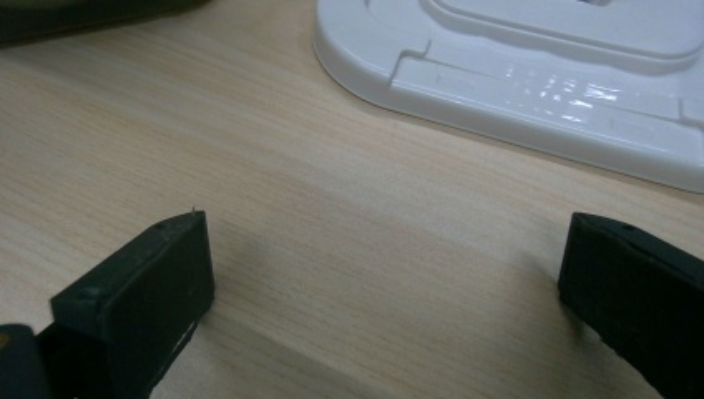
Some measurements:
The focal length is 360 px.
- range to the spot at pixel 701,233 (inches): 4.1
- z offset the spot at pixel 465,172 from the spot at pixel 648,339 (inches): 1.9
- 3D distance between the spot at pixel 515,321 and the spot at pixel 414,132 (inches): 2.5
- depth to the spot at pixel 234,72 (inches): 5.2
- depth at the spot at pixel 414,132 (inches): 4.7
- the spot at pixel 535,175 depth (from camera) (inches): 4.4
